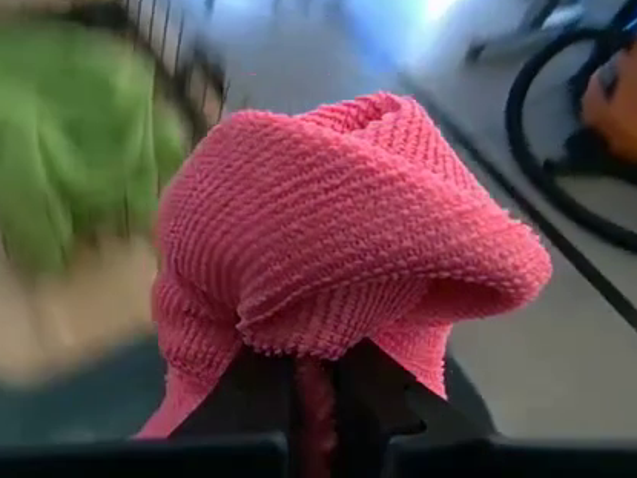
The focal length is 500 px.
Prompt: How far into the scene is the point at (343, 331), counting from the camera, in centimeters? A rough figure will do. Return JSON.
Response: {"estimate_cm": 9}

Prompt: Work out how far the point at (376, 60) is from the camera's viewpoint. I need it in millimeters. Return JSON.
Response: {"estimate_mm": 2225}

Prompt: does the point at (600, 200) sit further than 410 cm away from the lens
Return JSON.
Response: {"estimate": false}

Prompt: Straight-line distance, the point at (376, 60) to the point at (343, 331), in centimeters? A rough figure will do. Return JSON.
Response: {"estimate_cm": 229}

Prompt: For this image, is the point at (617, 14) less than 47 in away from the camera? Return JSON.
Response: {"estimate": false}

